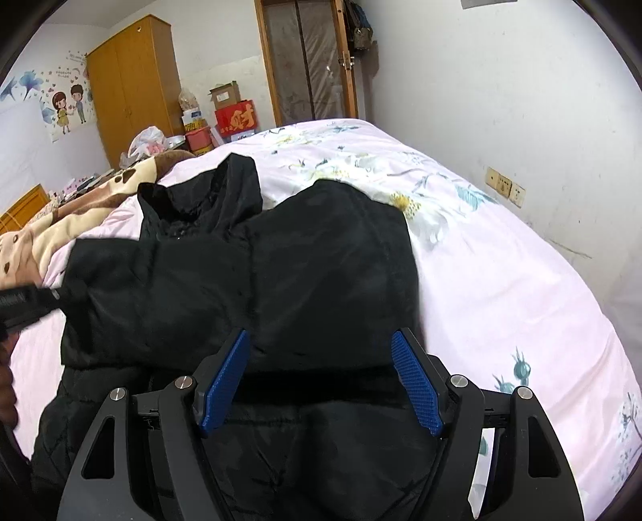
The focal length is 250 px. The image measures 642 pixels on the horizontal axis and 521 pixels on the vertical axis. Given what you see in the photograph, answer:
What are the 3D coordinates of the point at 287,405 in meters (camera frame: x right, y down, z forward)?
(-0.024, 0.102, 0.164)

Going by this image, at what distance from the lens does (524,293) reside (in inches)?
7.32

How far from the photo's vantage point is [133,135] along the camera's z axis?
1550 millimetres

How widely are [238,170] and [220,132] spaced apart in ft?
7.531

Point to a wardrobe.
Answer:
(133, 88)

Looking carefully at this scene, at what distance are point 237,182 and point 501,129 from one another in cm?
112.4

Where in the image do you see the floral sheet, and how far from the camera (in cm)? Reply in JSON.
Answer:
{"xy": [502, 281], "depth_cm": 20.4}

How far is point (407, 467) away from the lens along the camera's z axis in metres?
0.108

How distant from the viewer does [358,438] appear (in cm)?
13.3

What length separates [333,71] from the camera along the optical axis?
7.172 feet

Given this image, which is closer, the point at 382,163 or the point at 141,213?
the point at 382,163

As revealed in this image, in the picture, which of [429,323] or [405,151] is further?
[405,151]

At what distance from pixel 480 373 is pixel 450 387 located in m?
0.136

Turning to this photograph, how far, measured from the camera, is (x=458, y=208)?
28.0 centimetres

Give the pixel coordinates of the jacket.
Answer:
(321, 261)

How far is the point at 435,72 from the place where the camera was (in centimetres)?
99.4

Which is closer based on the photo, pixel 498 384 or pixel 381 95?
pixel 498 384

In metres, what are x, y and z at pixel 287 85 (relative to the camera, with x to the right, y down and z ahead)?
(-0.362, -2.070, 2.192)

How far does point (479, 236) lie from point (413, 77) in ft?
5.586

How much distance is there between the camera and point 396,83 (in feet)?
4.871
